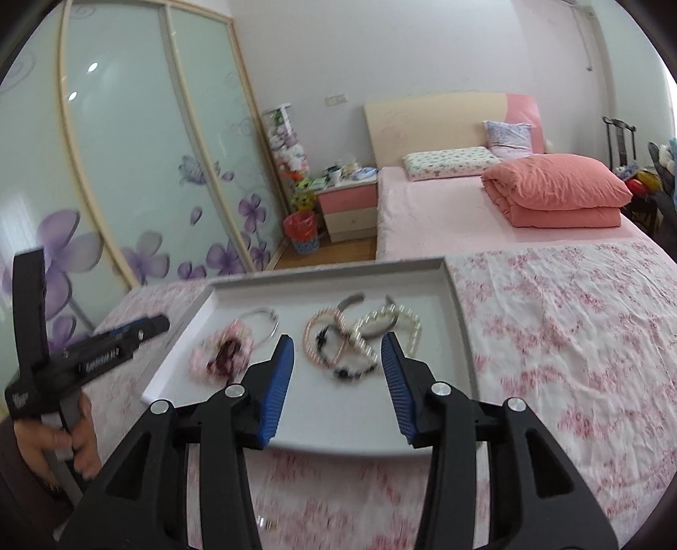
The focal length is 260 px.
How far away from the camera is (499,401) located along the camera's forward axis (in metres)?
0.16

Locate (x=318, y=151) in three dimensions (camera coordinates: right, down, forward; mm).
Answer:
(-164, -1036, 2028)

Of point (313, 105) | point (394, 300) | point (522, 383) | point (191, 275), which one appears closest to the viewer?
point (522, 383)

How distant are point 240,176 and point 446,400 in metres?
1.91

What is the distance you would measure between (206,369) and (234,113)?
1.98 metres

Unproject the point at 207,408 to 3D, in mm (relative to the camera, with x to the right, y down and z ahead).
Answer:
(-40, 40, 64)

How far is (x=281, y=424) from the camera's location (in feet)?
0.62

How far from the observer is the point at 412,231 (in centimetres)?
105.4

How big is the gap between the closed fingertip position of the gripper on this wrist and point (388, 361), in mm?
33

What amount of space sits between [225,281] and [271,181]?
197.0 cm

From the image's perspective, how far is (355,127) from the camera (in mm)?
1862

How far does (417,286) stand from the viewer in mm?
287

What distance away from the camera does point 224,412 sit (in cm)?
6.3

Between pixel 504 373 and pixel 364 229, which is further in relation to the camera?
pixel 364 229

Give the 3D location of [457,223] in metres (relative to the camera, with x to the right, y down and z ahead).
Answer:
(0.508, -0.218, 1.019)

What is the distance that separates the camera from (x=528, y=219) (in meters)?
0.84

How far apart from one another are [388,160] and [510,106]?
3.846ft

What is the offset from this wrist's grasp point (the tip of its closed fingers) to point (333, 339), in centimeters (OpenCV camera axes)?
(-0.6, 2.9, 12.9)

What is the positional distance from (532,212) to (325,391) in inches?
41.33

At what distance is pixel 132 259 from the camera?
0.86 m

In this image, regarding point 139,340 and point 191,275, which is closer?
point 139,340

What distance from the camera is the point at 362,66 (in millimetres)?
1548

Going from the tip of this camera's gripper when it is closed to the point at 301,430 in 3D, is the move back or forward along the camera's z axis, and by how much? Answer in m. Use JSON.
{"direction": "forward", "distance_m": 0.053}

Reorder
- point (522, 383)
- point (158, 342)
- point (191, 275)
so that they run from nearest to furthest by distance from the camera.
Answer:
1. point (522, 383)
2. point (158, 342)
3. point (191, 275)

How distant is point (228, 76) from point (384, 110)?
126.0 cm

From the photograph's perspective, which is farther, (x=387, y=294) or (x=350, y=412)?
(x=387, y=294)

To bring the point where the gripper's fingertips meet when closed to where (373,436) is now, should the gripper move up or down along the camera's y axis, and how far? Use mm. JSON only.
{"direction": "down", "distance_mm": 84}
